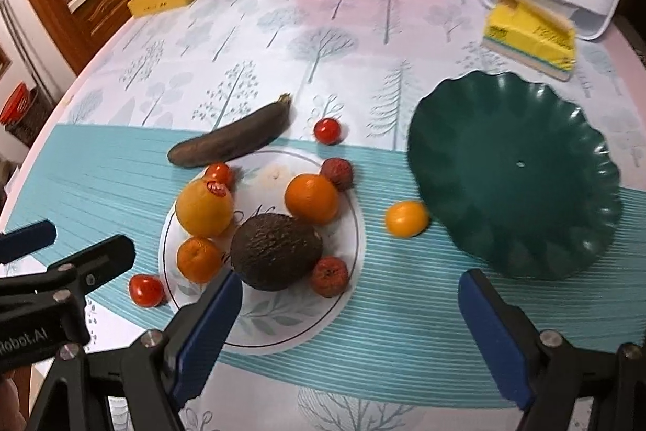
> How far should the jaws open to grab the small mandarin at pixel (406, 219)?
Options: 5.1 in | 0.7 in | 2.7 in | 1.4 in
1.4 in
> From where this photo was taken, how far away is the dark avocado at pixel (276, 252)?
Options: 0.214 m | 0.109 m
0.214 m
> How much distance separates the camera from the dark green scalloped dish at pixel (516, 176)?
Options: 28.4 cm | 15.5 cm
28.4 cm
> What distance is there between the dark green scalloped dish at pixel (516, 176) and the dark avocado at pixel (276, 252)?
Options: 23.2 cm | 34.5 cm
23.2 cm
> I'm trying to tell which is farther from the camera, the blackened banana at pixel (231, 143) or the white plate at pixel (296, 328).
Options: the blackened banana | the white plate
the blackened banana
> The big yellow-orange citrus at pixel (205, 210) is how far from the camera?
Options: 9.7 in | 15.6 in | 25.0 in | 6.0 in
9.7 in
